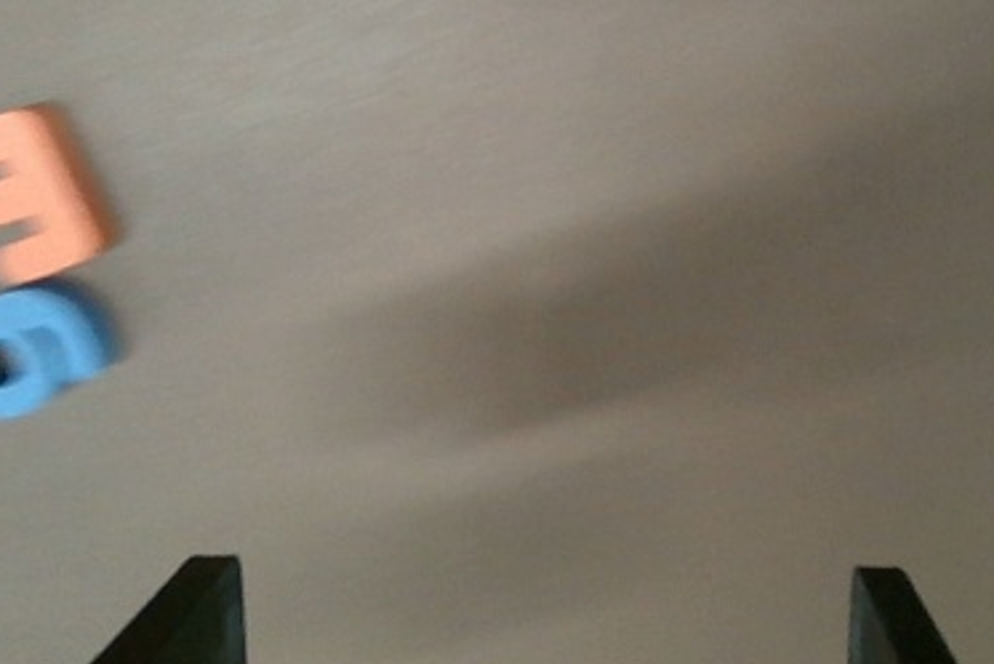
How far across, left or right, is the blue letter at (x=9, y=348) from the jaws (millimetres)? 113 to the left
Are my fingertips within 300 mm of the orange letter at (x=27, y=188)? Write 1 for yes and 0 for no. 1
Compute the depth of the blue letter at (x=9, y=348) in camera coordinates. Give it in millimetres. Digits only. 209
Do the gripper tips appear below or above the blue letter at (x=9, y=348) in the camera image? below
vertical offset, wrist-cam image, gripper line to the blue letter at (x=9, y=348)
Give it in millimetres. 33 up
